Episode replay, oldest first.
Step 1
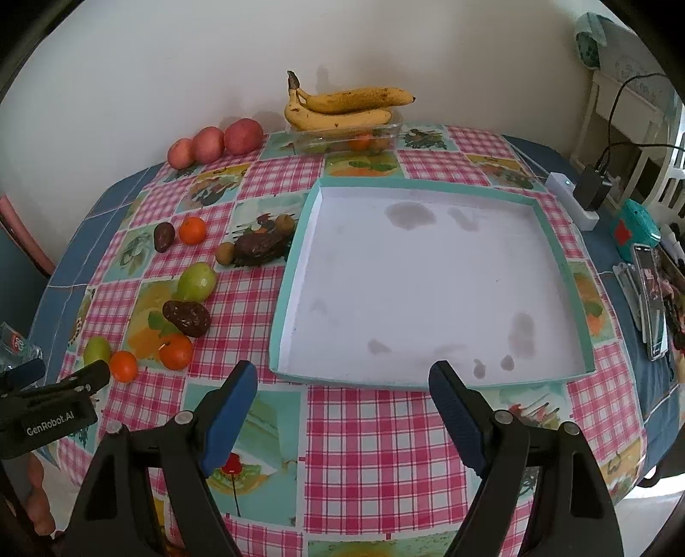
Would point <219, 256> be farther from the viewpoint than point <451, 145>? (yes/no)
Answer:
no
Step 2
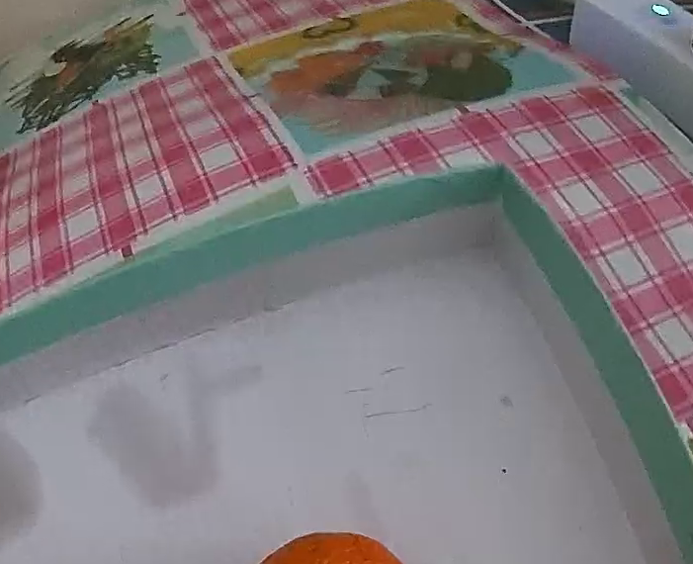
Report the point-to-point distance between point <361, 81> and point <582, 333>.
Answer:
approximately 5.5 in
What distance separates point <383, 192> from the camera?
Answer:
approximately 6.0 in
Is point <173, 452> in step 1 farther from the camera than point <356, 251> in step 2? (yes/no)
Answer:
no
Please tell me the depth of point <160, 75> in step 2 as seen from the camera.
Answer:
approximately 10.8 in
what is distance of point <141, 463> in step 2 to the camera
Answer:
approximately 5.7 in
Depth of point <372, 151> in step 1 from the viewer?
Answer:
approximately 14.9 in
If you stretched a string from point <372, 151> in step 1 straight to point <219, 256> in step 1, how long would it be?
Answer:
approximately 11.3 in
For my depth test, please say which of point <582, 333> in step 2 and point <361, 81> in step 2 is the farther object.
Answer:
point <361, 81> in step 2
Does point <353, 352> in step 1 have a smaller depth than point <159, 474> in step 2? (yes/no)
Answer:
no
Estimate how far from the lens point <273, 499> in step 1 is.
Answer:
approximately 6.0 in
